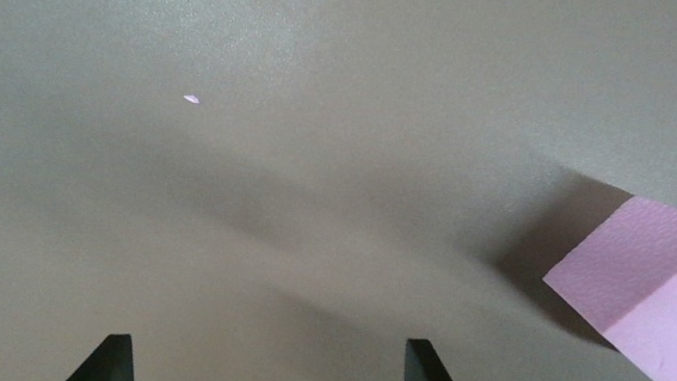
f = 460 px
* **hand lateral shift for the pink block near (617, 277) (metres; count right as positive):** +0.145
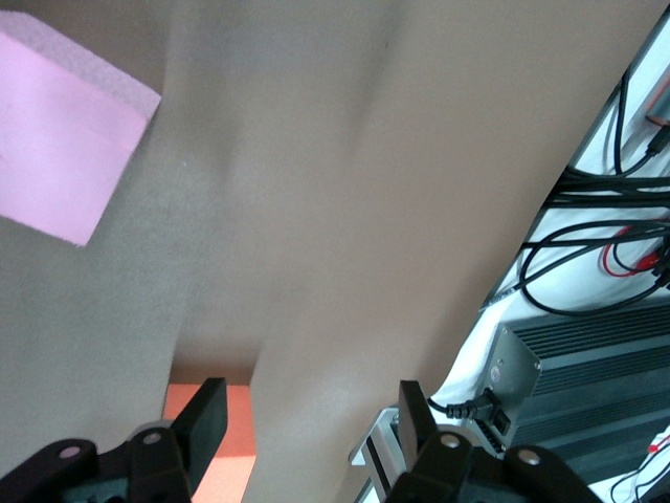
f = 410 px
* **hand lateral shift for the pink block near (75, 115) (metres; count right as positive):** -0.088
